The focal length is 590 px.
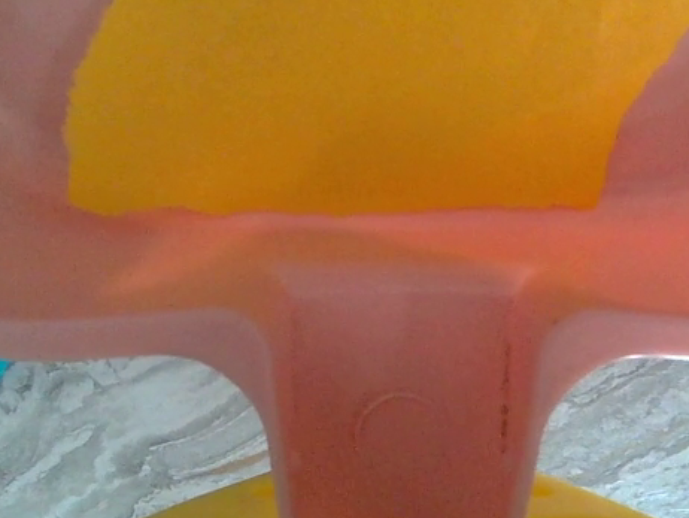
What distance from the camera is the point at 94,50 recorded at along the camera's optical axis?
0.08 m

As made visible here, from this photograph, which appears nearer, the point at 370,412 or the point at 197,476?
the point at 370,412

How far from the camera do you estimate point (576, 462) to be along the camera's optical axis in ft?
0.41

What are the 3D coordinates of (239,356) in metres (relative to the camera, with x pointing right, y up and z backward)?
(-0.010, -0.009, -0.056)

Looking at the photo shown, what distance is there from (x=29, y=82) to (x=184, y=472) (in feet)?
0.27

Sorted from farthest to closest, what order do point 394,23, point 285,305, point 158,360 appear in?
point 158,360 → point 394,23 → point 285,305

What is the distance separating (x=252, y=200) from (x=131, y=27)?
28mm

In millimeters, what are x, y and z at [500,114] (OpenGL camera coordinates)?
(21, 20, -78)

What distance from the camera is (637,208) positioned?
0.07m

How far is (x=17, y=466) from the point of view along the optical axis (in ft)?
0.40

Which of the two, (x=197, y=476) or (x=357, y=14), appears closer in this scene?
(x=357, y=14)

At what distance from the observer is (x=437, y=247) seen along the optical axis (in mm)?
61

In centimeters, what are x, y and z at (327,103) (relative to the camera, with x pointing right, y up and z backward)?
(-0.2, 2.1, -8.0)

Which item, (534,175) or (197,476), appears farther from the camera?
(197,476)

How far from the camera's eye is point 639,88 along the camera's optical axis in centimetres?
7.7

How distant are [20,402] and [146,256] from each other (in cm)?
6.6

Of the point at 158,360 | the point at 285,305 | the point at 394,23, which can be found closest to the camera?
the point at 285,305

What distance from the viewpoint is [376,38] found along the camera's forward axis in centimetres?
7.8

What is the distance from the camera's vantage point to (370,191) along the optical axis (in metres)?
0.08

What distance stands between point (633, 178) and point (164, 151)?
0.209ft

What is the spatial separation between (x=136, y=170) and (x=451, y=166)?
4.3 centimetres

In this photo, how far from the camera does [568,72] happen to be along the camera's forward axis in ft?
0.25

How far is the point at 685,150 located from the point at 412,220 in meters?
0.04
